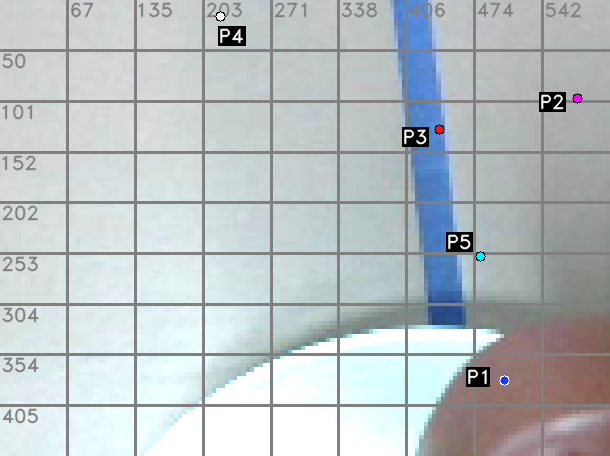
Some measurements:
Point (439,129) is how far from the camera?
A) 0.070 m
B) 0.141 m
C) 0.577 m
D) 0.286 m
D)

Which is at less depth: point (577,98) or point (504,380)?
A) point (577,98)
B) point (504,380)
B)

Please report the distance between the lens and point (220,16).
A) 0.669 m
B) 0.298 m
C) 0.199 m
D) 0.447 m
B)

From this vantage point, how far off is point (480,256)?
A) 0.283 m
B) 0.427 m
A)

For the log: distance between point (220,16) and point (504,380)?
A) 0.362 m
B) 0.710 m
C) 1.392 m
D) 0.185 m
D)

